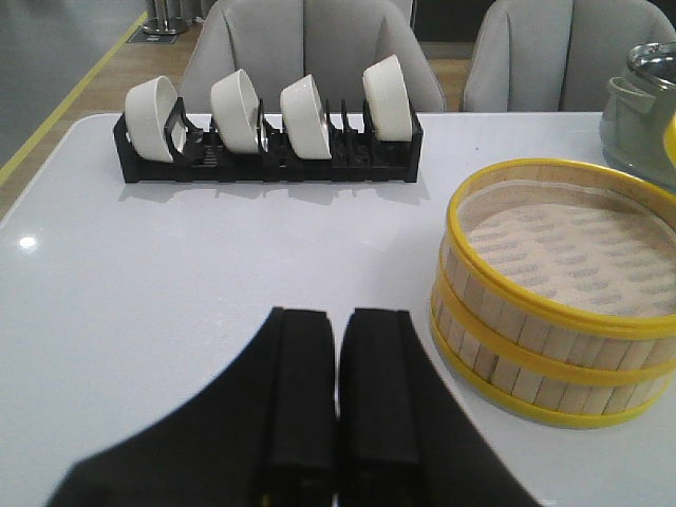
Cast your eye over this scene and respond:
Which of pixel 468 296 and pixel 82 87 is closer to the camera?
pixel 468 296

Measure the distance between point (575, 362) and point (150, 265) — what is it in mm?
433

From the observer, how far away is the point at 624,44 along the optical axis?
40.96 inches

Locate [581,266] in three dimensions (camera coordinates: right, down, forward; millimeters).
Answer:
(210, 32, 450)

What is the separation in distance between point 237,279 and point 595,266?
0.351 metres

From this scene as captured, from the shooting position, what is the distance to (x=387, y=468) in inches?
2.85

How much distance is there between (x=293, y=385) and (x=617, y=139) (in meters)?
0.802

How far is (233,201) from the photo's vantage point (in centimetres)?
68.3

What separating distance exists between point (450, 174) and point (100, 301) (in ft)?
1.596

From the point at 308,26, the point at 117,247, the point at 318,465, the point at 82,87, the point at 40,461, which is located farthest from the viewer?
the point at 82,87

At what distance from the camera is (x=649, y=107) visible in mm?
692

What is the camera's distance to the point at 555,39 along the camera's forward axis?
1.050m

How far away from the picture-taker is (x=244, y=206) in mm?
675

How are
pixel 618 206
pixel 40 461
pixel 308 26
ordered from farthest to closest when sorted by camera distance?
pixel 308 26 → pixel 618 206 → pixel 40 461

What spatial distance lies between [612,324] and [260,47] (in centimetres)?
81.3

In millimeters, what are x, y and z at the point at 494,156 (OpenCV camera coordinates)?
(240, -113, 800)

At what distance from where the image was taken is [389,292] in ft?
1.822

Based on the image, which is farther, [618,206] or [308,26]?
[308,26]

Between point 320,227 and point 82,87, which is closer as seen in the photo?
point 320,227

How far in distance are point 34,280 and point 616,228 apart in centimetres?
58.9

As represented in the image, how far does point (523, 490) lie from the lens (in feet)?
0.223

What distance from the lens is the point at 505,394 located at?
0.436m

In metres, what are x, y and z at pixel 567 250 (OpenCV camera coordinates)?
(0.205, 0.019, 0.466)
